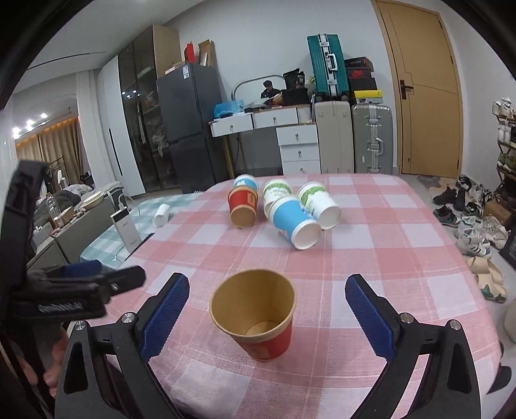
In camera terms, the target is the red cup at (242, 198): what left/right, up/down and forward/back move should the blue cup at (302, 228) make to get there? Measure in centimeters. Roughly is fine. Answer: Left: 10 cm; up: 6 cm; forward: 13 cm
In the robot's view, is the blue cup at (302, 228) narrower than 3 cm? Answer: No
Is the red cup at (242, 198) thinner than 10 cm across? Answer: Yes
